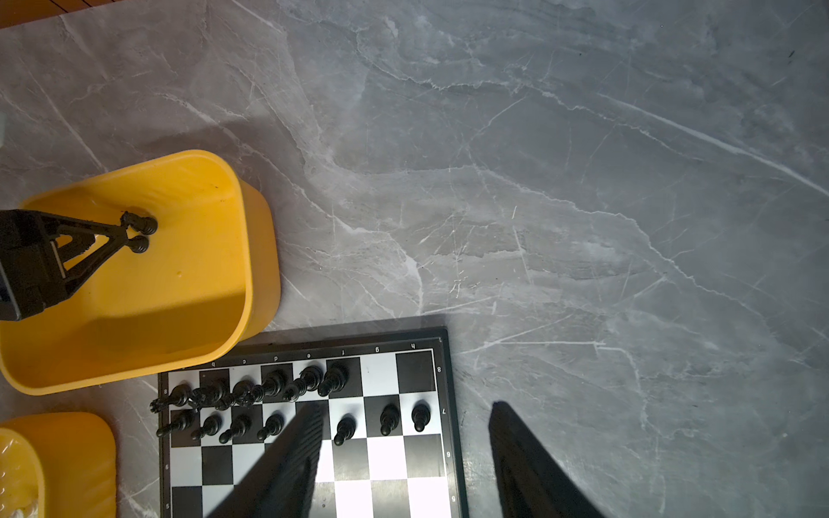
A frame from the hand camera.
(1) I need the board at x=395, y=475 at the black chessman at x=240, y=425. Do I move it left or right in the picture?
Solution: left
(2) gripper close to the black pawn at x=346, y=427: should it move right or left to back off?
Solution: right
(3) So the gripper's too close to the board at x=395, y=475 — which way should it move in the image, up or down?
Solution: up
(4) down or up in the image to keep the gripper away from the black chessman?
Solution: up
